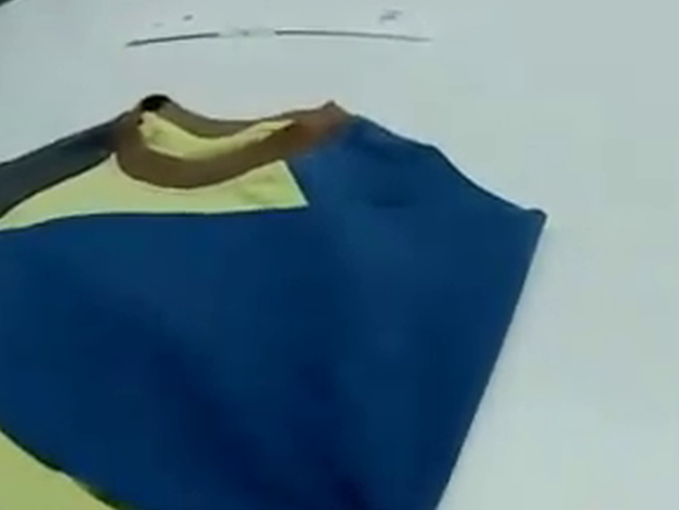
The camera's distance to the collar near [222, 132] is greater than its distance to the blue sleeve near [233, 341] by 3.8 inches.
The spot at [316, 85] and the spot at [34, 508] are 10.1 inches apart.
The camera depth at the spot at [442, 494] is 4.8 inches.
The range from the camera to the spot at [214, 433] is 5.4 inches.
From the camera, the spot at [163, 346] is more distant than the spot at [527, 384] by 0.9 inches.
